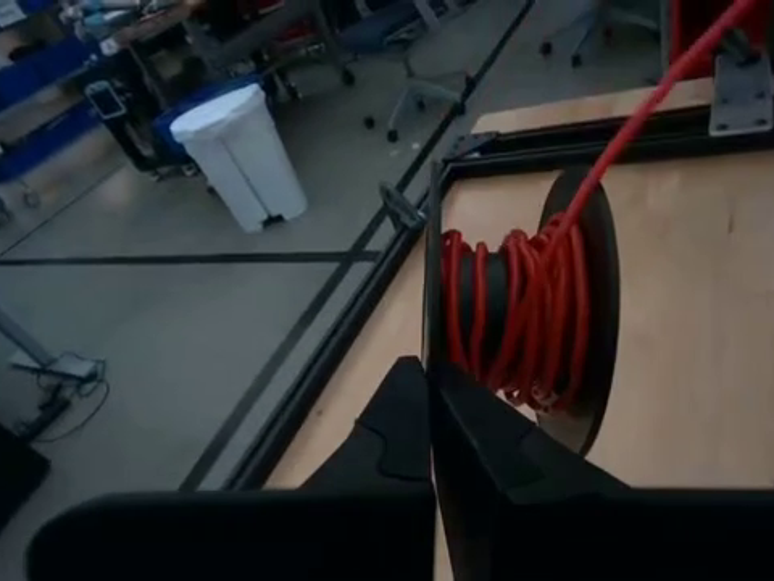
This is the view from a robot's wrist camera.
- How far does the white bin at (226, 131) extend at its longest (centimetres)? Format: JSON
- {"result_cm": 62.6}
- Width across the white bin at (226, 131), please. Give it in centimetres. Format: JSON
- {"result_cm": 38.4}
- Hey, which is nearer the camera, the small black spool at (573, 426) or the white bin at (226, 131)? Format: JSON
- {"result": "small black spool"}
